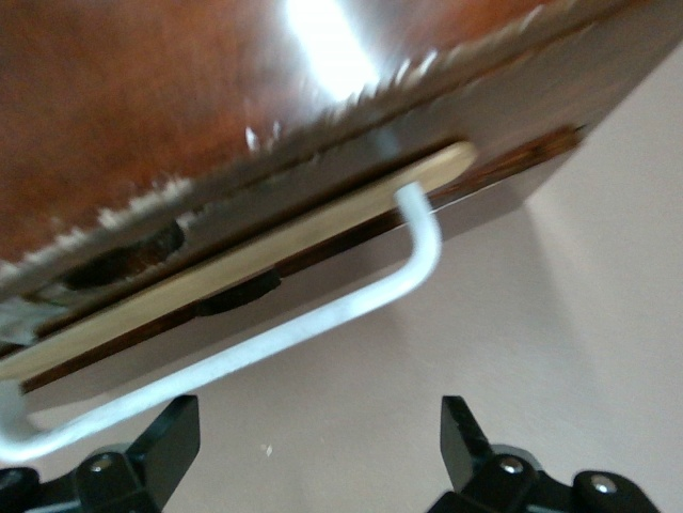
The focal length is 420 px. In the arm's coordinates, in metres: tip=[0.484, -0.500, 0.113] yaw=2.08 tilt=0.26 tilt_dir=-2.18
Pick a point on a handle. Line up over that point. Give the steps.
Handle: at (25, 442)
Spot straight below the gripper: (352, 375)
Offset right in the picture ~ -0.085 m
Offset up in the picture ~ 0.002 m
Picture right, in the arm's axes = (cos(yaw), sin(yaw)) = (cos(2.08), sin(2.08)) = (-0.487, 0.873)
Picture up, in the arm's axes = (-sin(yaw), cos(yaw)) = (-0.873, -0.487)
Move = offset right * picture right + offset up * picture up = -0.085 * (-0.487, 0.873) + 0.002 * (-0.873, -0.487) = (0.040, -0.075) m
Goal = tip + move = (0.484, -0.500) + (0.040, -0.075) = (0.524, -0.575) m
Distance to move = sqrt(0.040**2 + (-0.075)**2) = 0.085 m
Lined up before the move (within 0.02 m)? 0.085 >= 0.02, so no
